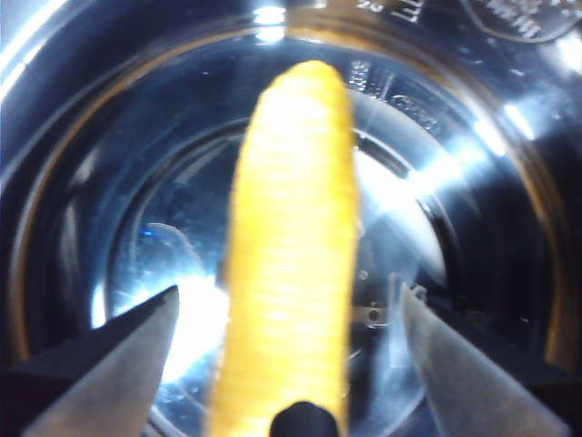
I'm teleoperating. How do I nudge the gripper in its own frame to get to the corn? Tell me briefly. Approximately 0.1 cm to the left, 2.7 cm up and 2.8 cm back.
